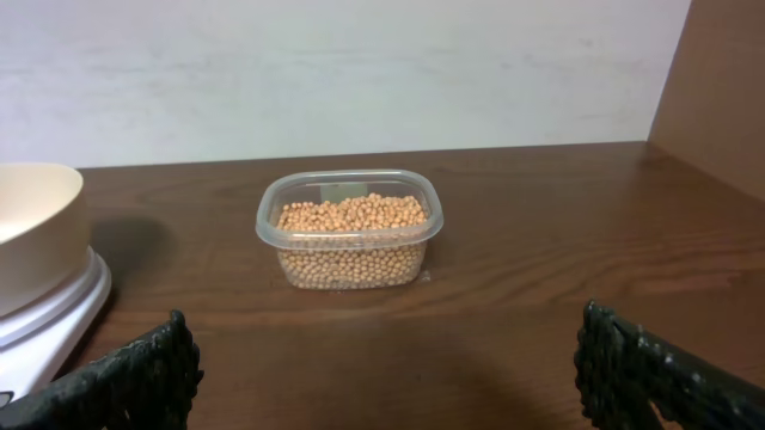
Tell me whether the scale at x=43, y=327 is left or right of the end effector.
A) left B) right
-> A
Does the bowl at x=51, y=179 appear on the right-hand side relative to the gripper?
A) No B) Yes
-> A
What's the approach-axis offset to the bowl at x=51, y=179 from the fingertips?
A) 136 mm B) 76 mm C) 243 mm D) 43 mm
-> C
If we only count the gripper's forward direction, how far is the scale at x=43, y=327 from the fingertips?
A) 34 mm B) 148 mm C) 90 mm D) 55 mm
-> B
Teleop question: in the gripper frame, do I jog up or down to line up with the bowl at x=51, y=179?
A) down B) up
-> A
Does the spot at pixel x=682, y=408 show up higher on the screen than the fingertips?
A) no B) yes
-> A
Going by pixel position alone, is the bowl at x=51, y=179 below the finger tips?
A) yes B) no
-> B
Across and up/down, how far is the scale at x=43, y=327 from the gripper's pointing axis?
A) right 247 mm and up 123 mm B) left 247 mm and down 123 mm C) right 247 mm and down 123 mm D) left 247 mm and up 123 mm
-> B
